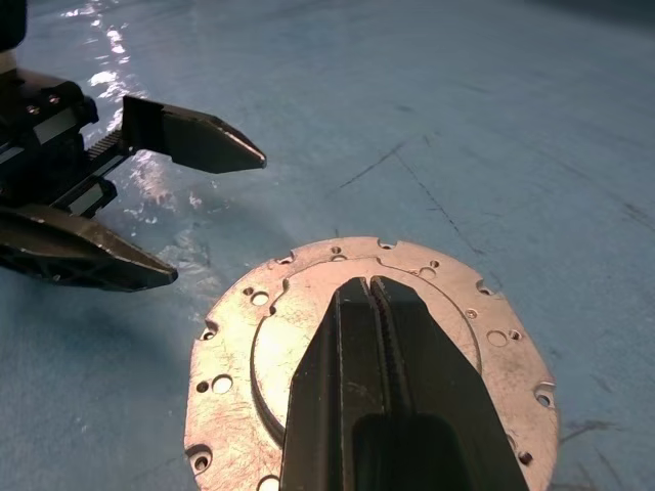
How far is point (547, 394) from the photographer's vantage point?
97 millimetres

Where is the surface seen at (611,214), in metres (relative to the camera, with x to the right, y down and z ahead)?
(0.149, -0.016, 0.203)

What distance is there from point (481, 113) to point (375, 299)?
23.9 cm

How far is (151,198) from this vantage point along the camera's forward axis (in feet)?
0.759

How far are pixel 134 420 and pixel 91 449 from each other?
0.051 ft

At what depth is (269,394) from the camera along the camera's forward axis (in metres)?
0.093

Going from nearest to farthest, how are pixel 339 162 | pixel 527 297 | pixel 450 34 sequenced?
pixel 527 297 → pixel 339 162 → pixel 450 34

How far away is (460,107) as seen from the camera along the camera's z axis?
0.945 ft

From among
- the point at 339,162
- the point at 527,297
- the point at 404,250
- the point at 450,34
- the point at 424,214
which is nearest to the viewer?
the point at 404,250

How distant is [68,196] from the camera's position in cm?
17.4

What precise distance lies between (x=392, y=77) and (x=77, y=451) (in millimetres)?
317

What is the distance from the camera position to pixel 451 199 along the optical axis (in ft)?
0.710

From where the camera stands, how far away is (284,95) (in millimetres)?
314

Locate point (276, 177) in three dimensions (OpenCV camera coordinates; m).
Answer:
(-0.026, -0.040, 0.238)

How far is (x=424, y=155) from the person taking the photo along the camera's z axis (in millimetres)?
247

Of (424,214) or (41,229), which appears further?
(424,214)

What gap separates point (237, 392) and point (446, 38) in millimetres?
400

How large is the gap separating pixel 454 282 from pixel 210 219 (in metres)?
0.140

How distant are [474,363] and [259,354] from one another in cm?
5.4

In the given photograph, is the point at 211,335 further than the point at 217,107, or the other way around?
the point at 217,107

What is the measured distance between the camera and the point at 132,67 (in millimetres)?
378

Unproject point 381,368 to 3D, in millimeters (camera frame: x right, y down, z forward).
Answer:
(10, 20, 66)
